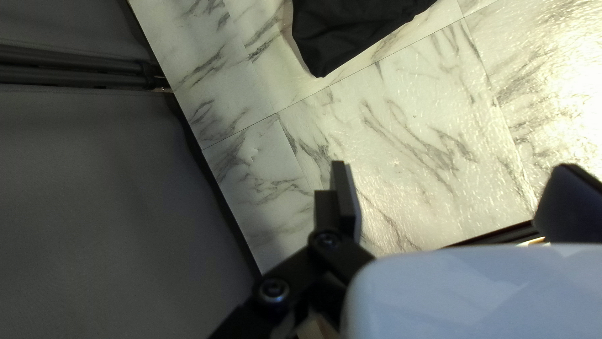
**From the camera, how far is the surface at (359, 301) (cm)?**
7.4 centimeters.

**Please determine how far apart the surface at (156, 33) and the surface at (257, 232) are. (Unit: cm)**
38.4 centimeters.

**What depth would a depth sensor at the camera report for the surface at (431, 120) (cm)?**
51.1 centimeters.

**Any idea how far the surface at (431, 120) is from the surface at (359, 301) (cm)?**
48.6 centimeters.

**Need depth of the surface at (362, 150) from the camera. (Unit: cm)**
54.5 centimeters.

